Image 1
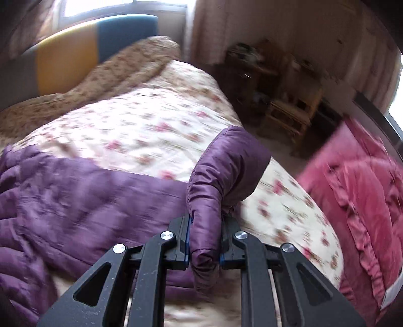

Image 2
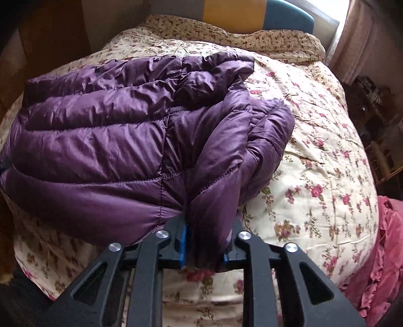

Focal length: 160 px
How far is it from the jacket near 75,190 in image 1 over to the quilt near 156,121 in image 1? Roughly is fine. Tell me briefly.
It's about 20 centimeters.
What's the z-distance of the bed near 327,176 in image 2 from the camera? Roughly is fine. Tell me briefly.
About 20 centimeters from the camera.
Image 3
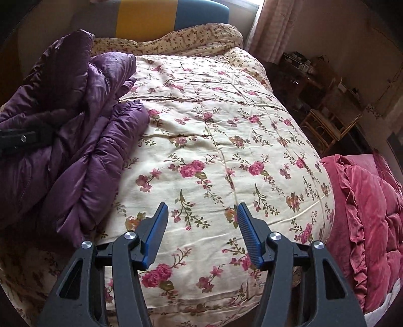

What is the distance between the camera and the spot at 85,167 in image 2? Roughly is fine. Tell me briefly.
11 centimeters, roughly.
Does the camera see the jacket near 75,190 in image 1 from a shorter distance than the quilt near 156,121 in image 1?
yes
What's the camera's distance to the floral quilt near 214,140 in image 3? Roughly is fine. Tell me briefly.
About 22 centimeters from the camera.
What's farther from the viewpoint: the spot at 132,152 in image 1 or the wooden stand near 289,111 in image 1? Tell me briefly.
I think the wooden stand near 289,111 in image 1.
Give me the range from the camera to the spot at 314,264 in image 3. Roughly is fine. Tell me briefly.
That's 5 centimeters.
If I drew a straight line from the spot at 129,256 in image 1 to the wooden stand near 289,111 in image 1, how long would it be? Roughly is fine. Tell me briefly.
That's roughly 127 centimeters.
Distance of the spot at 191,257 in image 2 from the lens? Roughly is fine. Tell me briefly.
It's about 9 centimeters away.
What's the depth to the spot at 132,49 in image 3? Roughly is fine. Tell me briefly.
Approximately 65 centimeters.
